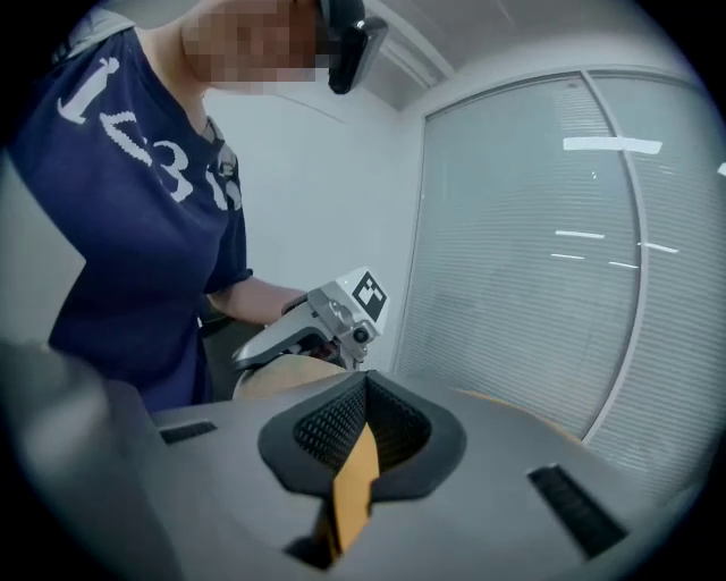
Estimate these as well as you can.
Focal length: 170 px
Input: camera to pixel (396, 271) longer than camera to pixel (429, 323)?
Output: yep
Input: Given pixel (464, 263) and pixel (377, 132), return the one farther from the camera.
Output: pixel (377, 132)
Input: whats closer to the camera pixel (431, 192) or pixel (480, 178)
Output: pixel (480, 178)
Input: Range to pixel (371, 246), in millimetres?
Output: about 1084 millimeters
